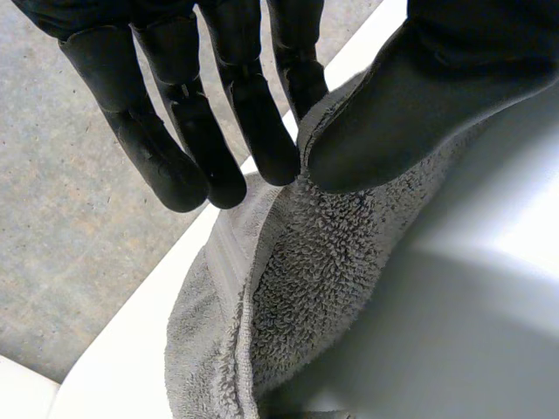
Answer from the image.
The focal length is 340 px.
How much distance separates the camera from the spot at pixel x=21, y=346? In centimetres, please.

60.3

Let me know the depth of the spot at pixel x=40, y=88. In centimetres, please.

58.6

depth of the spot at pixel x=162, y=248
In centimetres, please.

68.4

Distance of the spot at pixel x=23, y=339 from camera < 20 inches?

no

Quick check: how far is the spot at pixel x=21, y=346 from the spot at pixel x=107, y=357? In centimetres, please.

22.2

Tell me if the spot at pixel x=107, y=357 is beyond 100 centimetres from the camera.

no

